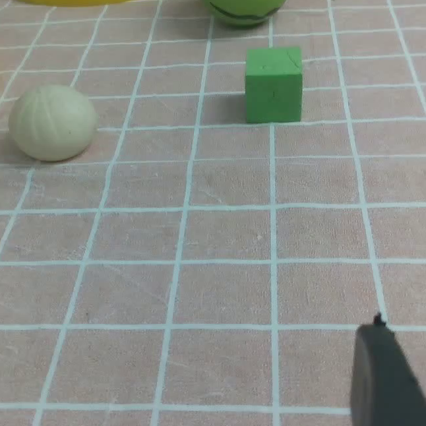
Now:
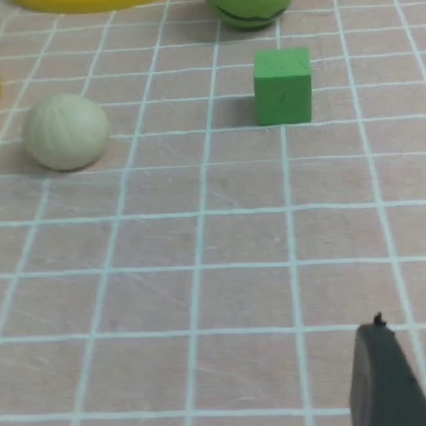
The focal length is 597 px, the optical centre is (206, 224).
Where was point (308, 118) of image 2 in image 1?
[298, 117]
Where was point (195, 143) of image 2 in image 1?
[183, 138]
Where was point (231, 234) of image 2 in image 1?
[211, 230]
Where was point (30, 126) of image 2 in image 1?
[17, 116]
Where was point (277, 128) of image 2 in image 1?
[266, 127]
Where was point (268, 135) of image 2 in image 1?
[256, 133]
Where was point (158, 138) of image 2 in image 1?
[144, 132]
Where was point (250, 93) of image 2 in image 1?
[241, 90]
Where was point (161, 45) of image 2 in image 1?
[153, 40]
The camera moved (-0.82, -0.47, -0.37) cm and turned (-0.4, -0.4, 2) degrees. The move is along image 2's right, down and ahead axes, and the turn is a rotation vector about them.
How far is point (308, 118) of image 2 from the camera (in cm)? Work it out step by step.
In image 1: (298, 117)
Lens distortion: small
Without the rotation = (298, 117) rotated by (0.4, 0.4, -2) degrees = (299, 109)
Parallax in x = 299 - 308 = -9 px, too small to triangulate
Depth ≈ 38.2 cm
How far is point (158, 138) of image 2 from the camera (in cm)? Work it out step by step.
In image 1: (144, 132)
Lens distortion: small
Without the rotation = (144, 132) rotated by (0.4, 0.4, -2) degrees = (145, 130)
Parallax in x = 145 - 158 = -13 px
Pixels from centre = 145 - 206 = -61 px
Depth = (focal length × move right - pixels from centre × move ahead) / parallax = (597 × (-0.82) - (-61) × (-0.37)) / (-13) = (-489.54 - 22.57) / (-13) = -512.11 / (-13) = 39.4 cm
